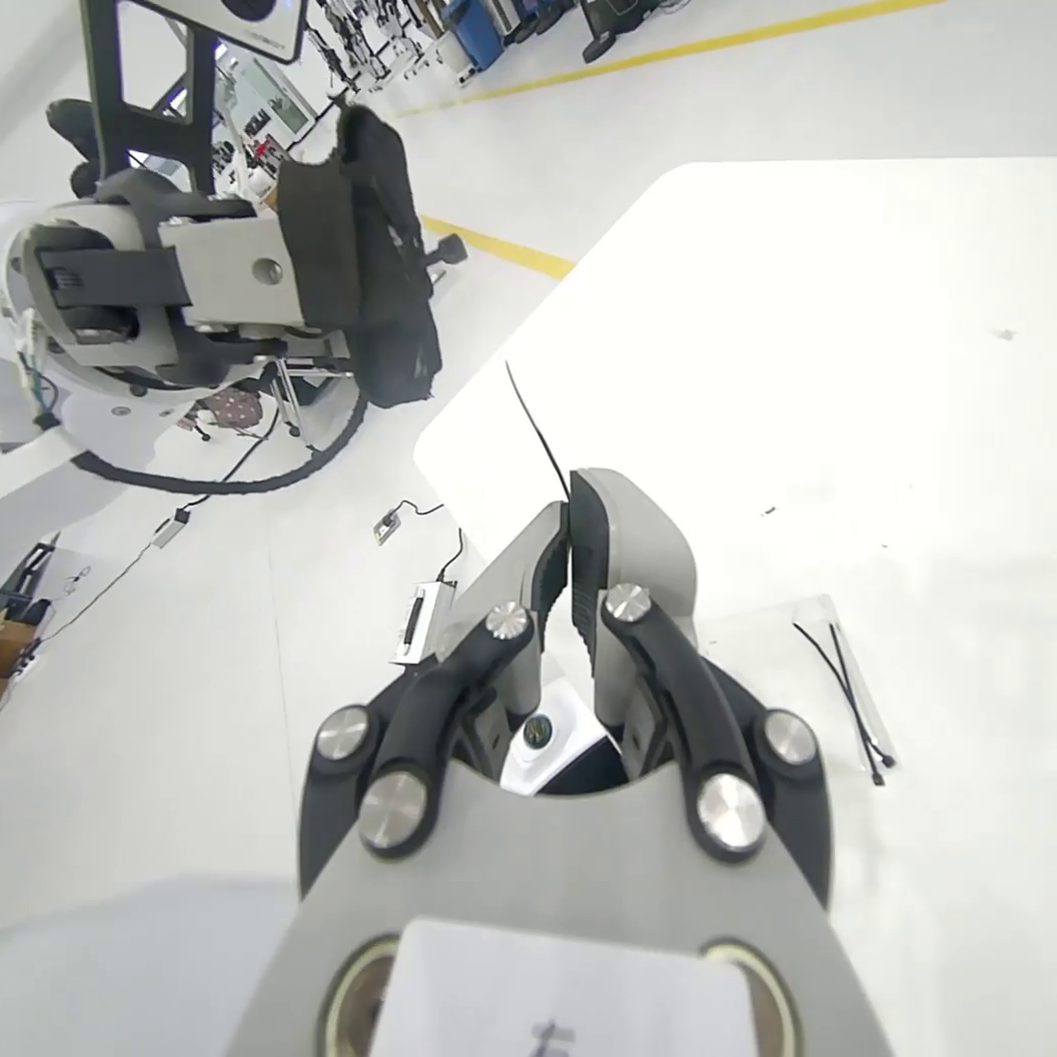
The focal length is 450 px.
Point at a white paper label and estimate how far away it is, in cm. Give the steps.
Location: (572, 990)
Opposite edges: (388, 987), (750, 987)
Apparent size = 750 − 388 = 362 px
Physical size ≈ 3.7 cm
Depth = focal length × physical size ÷ apparent size = 450 × 3.7 ÷ 362 = 4.6 cm
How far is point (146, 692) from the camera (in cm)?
207.6
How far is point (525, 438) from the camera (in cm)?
54.2
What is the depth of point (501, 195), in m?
2.821
